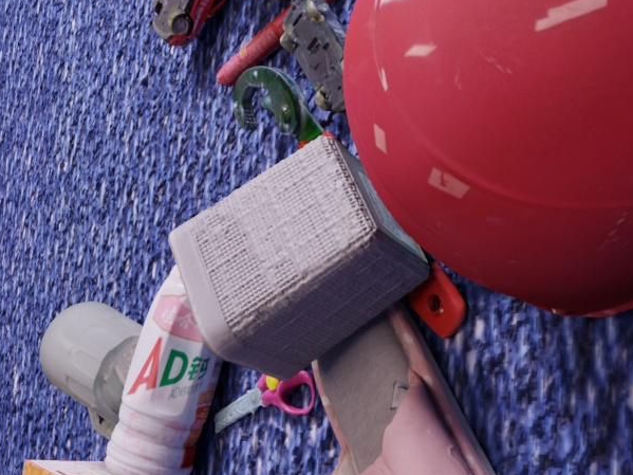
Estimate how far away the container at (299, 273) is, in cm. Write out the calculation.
Opposite edges: (198, 329), (381, 200)
Actual size ≈ 12.9 cm
Size in pixels = √((381 - 198)² + (329 - 200)²) = 224 px
Focal length ≈ 970 px
Distance = focal length · actual size / size in pixels = 970 · 12.9 / 224 = 55.9 cm
